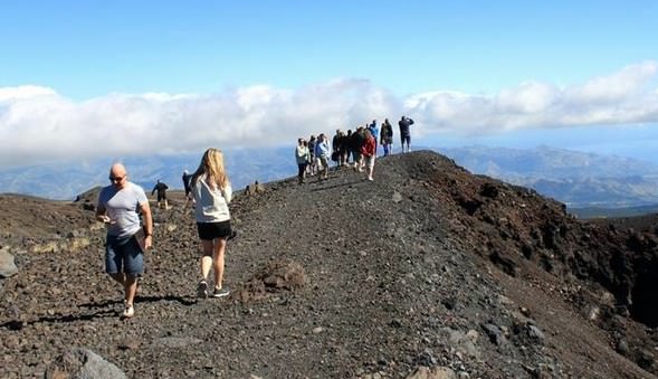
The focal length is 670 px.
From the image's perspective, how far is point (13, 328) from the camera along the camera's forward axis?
10.8m

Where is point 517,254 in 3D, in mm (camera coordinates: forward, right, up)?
(20276, 5795, -1989)

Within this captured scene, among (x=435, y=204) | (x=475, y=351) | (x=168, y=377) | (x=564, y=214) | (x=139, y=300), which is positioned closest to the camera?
(x=168, y=377)

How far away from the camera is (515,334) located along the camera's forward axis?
11796 millimetres

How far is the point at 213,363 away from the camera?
28.6ft

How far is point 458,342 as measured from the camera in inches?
388

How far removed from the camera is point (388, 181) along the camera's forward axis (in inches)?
921

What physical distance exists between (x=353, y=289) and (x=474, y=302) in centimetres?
236

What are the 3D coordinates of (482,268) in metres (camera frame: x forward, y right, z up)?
(15.86, 3.67, -1.90)

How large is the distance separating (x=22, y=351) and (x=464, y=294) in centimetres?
757

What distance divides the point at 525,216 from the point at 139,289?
49.6 feet

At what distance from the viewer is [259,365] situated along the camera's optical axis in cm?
872

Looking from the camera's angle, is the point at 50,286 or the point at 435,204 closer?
the point at 50,286

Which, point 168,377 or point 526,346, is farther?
point 526,346

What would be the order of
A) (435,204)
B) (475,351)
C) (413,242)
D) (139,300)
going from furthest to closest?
(435,204) → (413,242) → (139,300) → (475,351)

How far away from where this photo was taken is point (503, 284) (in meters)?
15.7

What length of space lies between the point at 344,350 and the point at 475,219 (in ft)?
41.7

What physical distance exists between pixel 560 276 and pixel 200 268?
41.5ft

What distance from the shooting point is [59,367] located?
24.1ft

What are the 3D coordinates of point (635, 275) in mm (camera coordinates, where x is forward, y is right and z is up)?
(23419, 10919, -3071)

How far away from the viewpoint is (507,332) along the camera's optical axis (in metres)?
11.7

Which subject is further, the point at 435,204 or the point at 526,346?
the point at 435,204

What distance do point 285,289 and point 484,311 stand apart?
144 inches
